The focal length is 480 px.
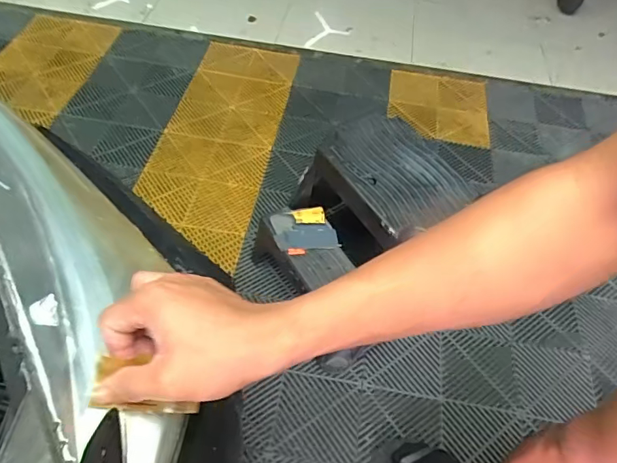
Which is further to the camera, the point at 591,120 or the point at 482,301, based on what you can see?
the point at 591,120

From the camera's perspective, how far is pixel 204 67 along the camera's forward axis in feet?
6.387

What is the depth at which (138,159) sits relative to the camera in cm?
166.0

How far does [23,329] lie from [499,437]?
3.731ft

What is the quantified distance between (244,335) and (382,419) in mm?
966

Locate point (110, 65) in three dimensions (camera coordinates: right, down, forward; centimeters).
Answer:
(-79.9, -67.0, 194.0)

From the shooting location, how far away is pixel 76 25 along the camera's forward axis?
2081mm

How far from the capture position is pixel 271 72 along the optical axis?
199.6 centimetres

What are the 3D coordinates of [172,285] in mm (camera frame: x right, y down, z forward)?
(-93, 37, 328)

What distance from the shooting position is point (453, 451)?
112.9cm

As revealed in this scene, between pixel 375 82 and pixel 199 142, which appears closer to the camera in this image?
pixel 199 142

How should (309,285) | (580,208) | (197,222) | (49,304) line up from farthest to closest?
1. (197,222)
2. (309,285)
3. (49,304)
4. (580,208)

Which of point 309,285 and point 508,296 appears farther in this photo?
point 309,285

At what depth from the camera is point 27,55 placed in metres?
1.891

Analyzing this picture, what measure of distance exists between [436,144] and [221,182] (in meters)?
0.815

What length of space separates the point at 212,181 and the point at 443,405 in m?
0.985

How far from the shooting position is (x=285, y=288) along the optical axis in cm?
138.9

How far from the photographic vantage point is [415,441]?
3.736 feet

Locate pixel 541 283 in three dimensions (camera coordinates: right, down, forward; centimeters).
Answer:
(15.6, 3.5, 32.0)

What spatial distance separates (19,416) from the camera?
1.006 ft

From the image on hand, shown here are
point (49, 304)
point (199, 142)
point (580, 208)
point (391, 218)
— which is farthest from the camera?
point (199, 142)

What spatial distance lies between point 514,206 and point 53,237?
38.4 cm

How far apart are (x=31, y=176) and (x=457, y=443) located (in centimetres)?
107.7
